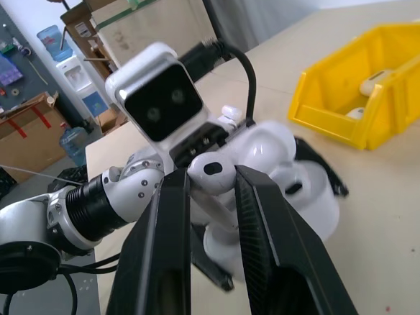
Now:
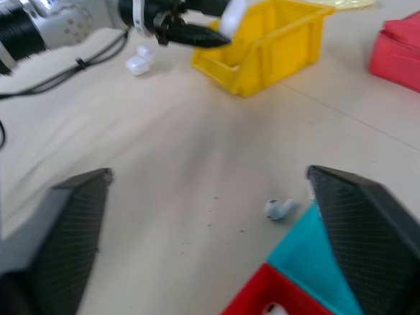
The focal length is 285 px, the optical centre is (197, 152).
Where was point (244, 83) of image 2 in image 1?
[371, 133]
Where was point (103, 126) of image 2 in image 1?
hidden
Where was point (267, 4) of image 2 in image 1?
[372, 37]
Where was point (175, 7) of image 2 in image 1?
moved
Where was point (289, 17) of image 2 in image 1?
[403, 45]
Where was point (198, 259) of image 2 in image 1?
out of view
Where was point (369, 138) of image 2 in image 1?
out of view
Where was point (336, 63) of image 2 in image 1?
out of view
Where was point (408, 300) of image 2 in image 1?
on the gripper
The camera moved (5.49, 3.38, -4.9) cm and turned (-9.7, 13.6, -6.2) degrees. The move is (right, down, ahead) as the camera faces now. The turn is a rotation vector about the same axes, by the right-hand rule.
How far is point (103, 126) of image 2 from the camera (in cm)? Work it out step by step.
Match in image 1: hidden, so can't triangulate
Estimated depth ≈ 43.1 cm
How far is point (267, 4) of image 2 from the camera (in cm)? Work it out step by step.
Match in image 1: (372, 37)
Lens distortion: small
Without the rotation = (372, 37) rotated by (9.7, -13.6, 6.2) degrees = (312, 10)
Parallax in x = 312 - 267 = 45 px
Pixels from centre = 312 - 197 = 115 px
Depth = (focal length · move right - pixels from centre · move ahead) / parallax = (285 · 5.49 - 115 · (-4.9)) / 45 = (1564.65 - (-563.5)) / 45 = 2128.15 / 45 = 47.3 cm
